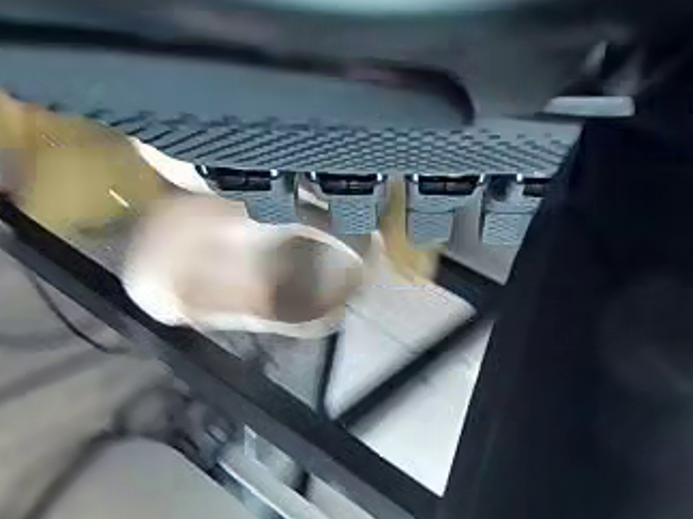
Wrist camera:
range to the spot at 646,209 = 4.9 cm
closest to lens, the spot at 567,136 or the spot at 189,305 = The spot at 567,136
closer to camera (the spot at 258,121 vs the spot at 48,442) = The spot at 258,121
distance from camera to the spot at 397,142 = 7.6 cm
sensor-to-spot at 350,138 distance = 7.4 cm
